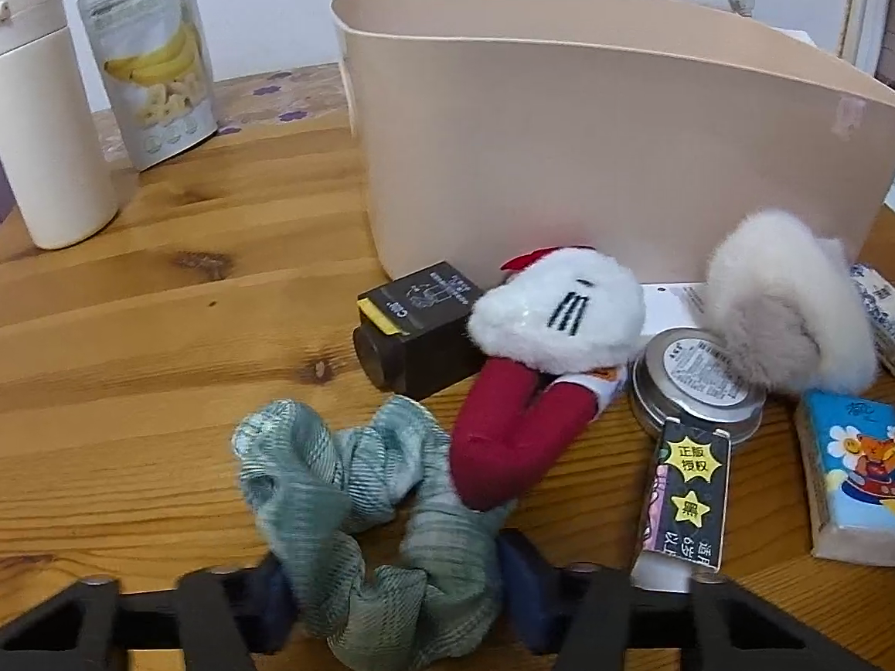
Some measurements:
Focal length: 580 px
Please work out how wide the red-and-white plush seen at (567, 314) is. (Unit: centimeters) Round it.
roughly 4 cm

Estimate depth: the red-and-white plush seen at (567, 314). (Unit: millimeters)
roughly 164 mm

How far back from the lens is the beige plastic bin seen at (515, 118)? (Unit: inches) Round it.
roughly 7 in

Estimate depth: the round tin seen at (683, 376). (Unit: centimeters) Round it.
roughly 19 cm

